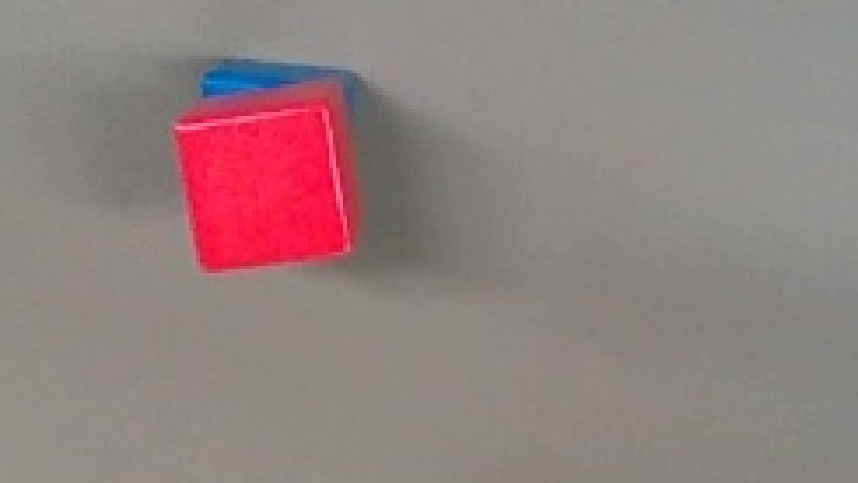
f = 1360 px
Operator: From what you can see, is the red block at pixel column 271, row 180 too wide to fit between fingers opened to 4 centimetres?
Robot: yes
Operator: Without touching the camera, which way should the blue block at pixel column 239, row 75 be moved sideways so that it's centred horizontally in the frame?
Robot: right
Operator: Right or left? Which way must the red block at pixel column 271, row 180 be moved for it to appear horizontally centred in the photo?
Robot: right
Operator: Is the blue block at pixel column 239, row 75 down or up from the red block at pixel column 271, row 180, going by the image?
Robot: up
